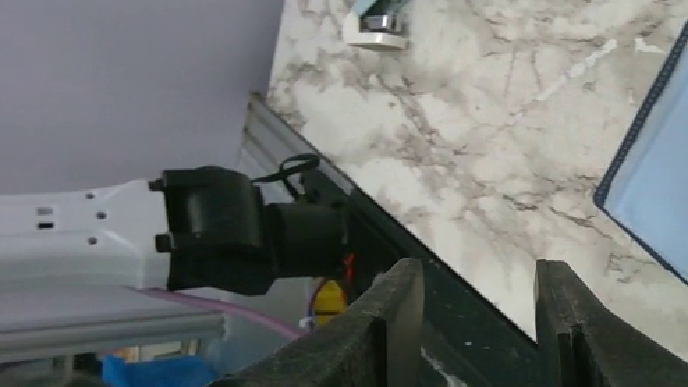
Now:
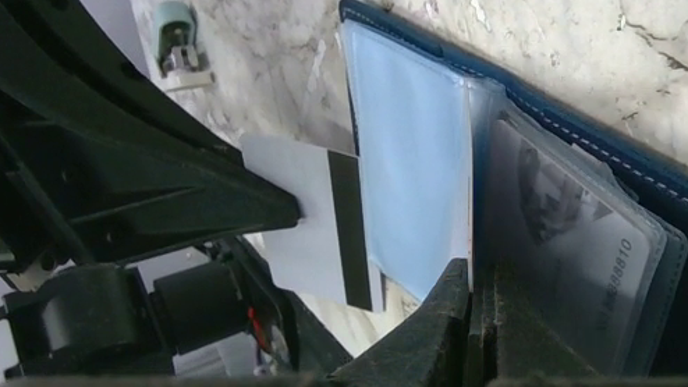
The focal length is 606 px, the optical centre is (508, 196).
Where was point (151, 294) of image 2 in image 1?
[268, 214]
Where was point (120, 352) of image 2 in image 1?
[247, 254]
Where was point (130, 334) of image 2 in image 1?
[258, 241]
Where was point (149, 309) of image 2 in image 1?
[267, 227]
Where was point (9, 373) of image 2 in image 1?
[158, 239]
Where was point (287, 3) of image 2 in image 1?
[577, 6]
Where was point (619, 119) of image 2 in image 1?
out of view
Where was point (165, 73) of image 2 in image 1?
[363, 28]
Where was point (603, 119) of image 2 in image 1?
out of view
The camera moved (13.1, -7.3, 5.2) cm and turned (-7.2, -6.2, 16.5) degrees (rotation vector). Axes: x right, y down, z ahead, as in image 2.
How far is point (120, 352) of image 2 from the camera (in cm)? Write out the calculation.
In image 1: (247, 254)
Lens distortion: small
Corrected for the turn = (247, 254) rotated by (7.2, 6.2, -16.5) degrees = (338, 237)
Parallax in x = 338 - 120 = 218 px
Pixels from centre = 338 - 508 = -170 px
Depth = (focal length * move right - pixels from centre * move ahead) / parallax = (606 * 13.1 - (-170) * 5.2) / 218 = (7938.6 - (-884)) / 218 = 8822.6 / 218 = 40.5 cm
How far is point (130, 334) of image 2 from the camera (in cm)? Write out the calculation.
In image 1: (258, 241)
Lens distortion: small
Corrected for the turn = (258, 241) rotated by (7.2, 6.2, -16.5) degrees = (344, 222)
Parallax in x = 344 - 130 = 214 px
Pixels from centre = 344 - 508 = -164 px
Depth = (focal length * move right - pixels from centre * move ahead) / parallax = (606 * 13.1 - (-164) * 5.2) / 214 = (7938.6 - (-852.8)) / 214 = 8791.4 / 214 = 41.1 cm
